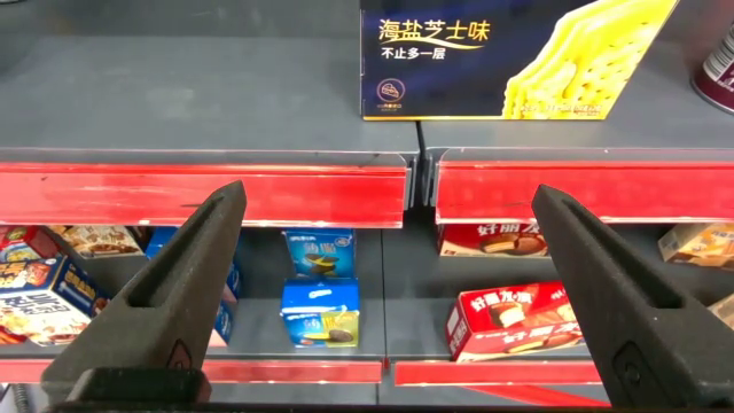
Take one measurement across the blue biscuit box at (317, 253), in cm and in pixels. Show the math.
True span ≈ 9.2 cm
Edges: (290, 253), (354, 253)
Span in pixels = 354 − 290 = 64 px
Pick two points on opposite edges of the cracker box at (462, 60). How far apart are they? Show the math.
True span ≈ 15.9 cm
Edges: (361, 60), (639, 60)
Span in pixels = 639 − 361 = 278 px
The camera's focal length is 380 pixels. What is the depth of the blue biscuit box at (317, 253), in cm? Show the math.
Depth = focal length × true span / span in pixels = 380 × 9.2 / 64 = 54.6 cm
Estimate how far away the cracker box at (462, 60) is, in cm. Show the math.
Depth = focal length × true span / span in pixels = 380 × 15.9 / 278 = 21.7 cm
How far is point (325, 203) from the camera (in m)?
0.24
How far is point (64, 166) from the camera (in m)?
0.23
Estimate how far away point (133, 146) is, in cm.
23.3
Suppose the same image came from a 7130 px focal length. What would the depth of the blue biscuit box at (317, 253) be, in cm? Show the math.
Depth = focal length × true span / span in pixels = 7130 × 9.2 / 64 = 1024.9 cm
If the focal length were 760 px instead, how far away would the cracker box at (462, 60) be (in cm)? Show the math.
Depth = focal length × true span / span in pixels = 760 × 15.9 / 278 = 43.5 cm
